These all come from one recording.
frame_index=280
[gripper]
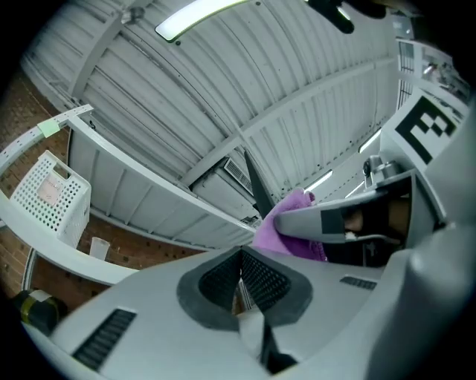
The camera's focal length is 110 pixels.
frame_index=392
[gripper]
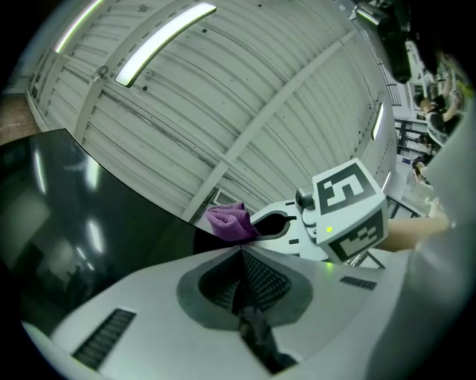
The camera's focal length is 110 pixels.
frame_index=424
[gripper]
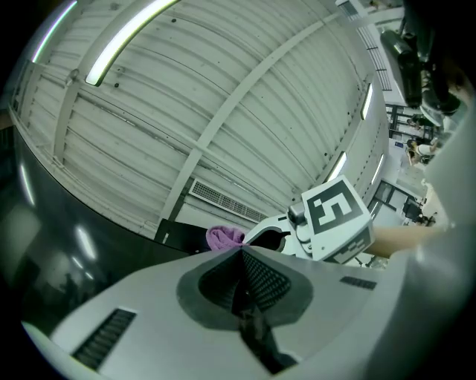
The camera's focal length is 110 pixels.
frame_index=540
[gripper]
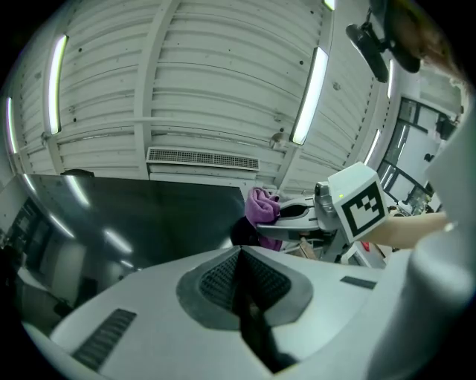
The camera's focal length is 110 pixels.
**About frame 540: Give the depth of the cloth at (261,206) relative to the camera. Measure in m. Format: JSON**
{"answer_m": 0.16}

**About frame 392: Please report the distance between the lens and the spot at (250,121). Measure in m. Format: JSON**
{"answer_m": 1.10}

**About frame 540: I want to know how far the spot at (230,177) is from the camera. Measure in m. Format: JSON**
{"answer_m": 1.30}

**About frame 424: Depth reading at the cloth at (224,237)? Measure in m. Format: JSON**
{"answer_m": 0.15}

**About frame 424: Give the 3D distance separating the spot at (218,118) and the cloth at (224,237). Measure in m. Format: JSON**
{"answer_m": 1.02}

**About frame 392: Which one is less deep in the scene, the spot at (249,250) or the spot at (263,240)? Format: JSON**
{"answer": "spot at (249,250)"}

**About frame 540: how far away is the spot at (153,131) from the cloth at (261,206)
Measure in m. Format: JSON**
{"answer_m": 1.46}

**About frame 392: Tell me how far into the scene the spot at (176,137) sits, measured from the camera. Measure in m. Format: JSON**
{"answer_m": 1.05}

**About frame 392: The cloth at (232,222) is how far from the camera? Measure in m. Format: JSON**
{"answer_m": 0.14}

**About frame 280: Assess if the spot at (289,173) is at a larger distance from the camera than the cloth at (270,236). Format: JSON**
{"answer": true}

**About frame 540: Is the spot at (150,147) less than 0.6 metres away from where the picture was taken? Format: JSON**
{"answer": false}

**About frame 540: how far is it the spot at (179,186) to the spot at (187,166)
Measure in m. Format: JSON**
{"answer_m": 0.98}

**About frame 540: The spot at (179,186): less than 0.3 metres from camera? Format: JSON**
{"answer": true}

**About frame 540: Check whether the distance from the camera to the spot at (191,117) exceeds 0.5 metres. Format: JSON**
{"answer": true}

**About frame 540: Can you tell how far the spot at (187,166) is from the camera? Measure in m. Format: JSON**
{"answer_m": 1.10}

